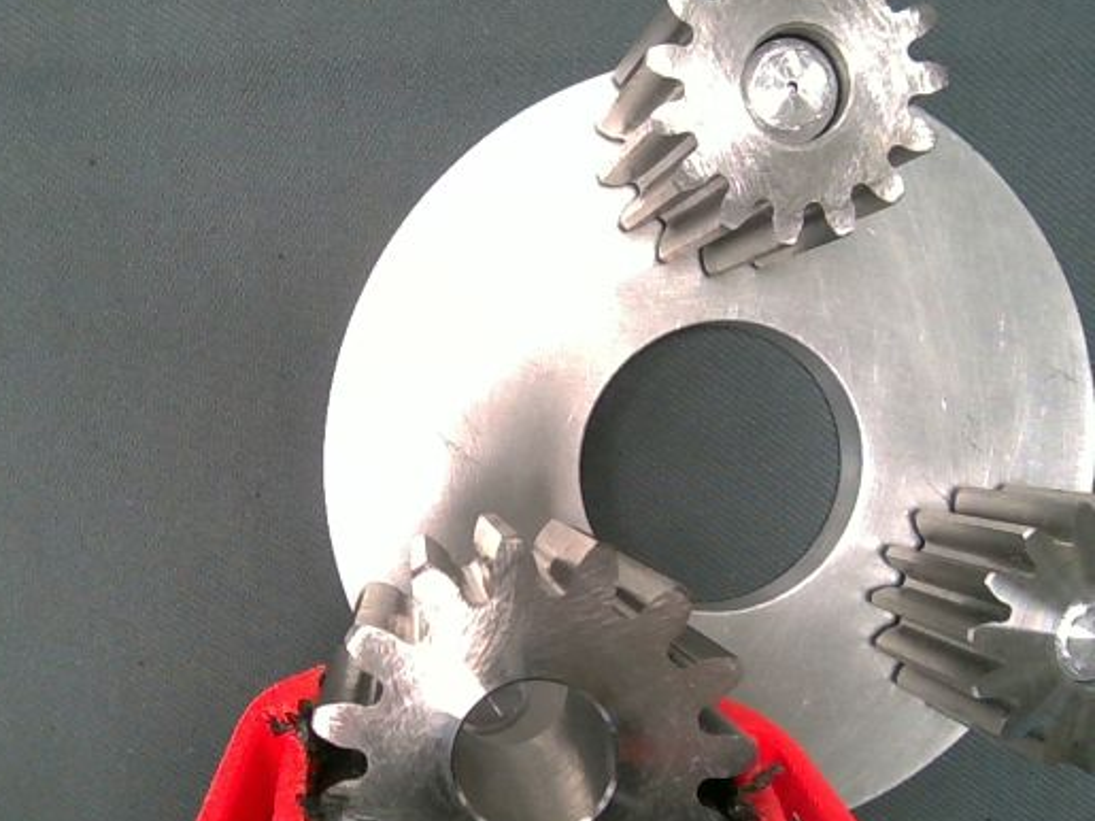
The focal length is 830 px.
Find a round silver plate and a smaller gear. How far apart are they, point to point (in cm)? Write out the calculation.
Round silver plate: at (507, 303), depth ~ 14.0 cm
Smaller gear: at (994, 639), depth ~ 12.5 cm
Gap across the image ~ 9.1 cm
Depth gap = 14.0 - 12.5 = 1.5 cm
Straight-line distance = sqrt(gap across the image**2 + depth gap**2) = sqrt(9.1**2 + 1.5**2) = 9.2 cm
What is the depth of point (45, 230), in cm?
14.2
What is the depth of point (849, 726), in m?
0.154
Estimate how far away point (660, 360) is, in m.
0.151
